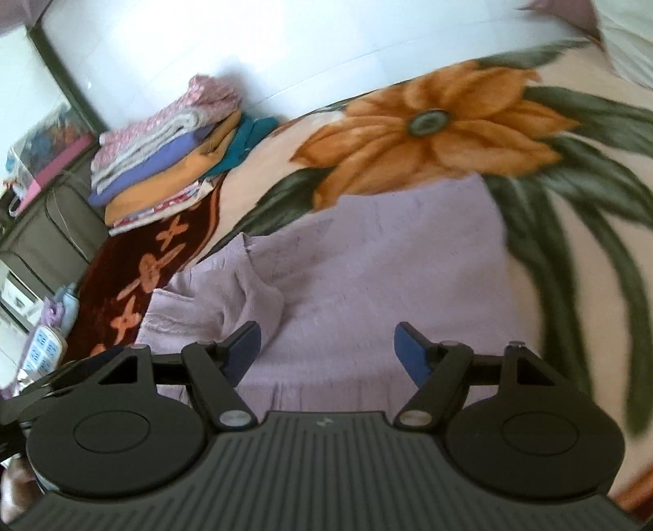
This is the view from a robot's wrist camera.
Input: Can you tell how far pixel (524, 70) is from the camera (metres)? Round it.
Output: Somewhere near 0.40 m.
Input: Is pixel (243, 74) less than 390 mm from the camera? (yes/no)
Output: No
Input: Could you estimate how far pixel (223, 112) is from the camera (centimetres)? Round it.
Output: Approximately 65 cm.
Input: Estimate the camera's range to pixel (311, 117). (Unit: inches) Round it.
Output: 25 in.
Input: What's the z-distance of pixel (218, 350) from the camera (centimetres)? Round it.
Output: Close to 10 cm.
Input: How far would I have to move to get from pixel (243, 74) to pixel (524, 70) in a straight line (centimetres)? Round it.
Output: Roughly 67 cm.
